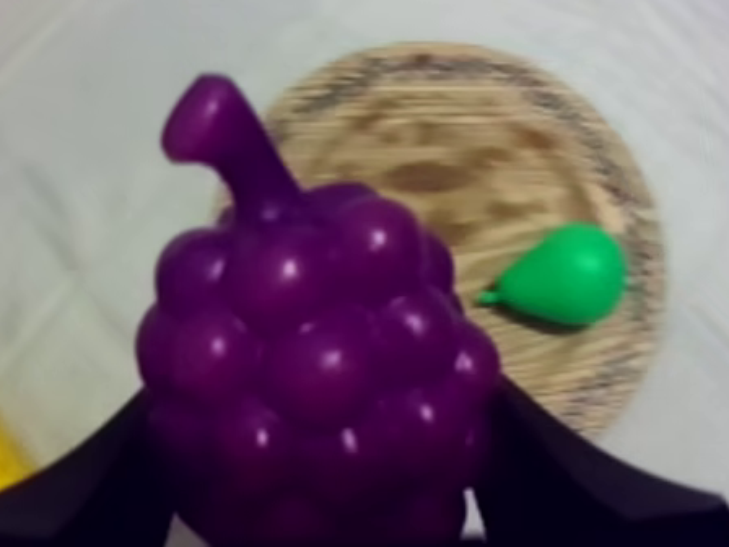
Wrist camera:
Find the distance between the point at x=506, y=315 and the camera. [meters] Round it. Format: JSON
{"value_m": 0.43}
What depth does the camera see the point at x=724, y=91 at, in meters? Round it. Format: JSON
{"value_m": 0.48}
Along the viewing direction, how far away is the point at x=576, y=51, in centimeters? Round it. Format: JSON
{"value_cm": 48}
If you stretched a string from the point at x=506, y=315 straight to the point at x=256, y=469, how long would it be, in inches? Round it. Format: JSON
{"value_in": 14}
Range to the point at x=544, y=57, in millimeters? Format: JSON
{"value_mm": 480}
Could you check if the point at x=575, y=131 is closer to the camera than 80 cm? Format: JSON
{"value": true}
